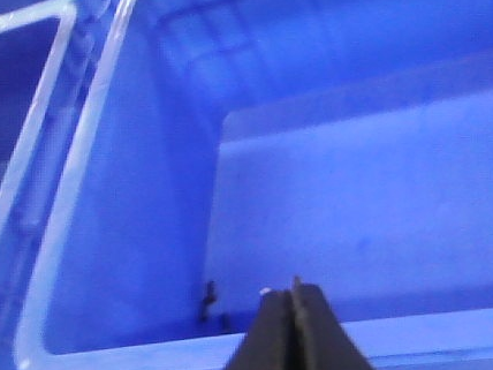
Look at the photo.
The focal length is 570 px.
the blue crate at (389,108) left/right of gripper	Right.
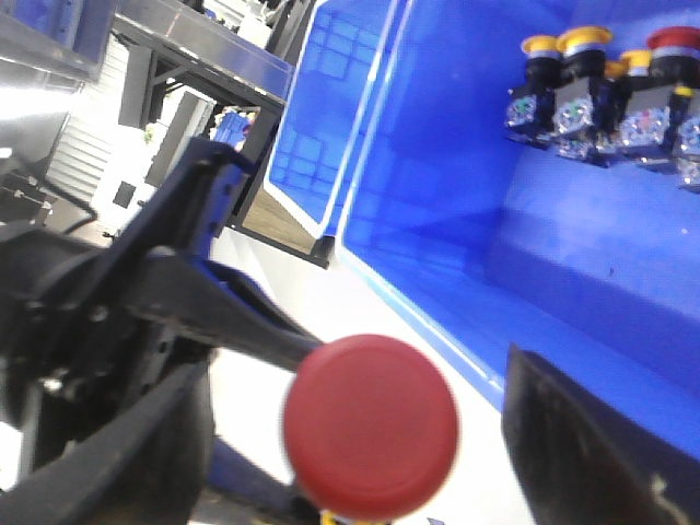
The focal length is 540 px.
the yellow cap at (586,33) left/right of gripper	Right.
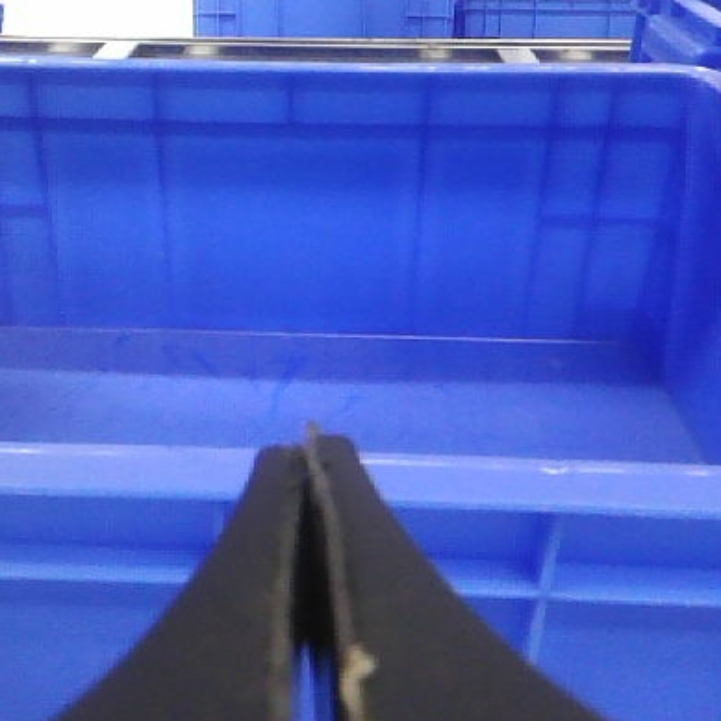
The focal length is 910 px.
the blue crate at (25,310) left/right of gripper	Left.
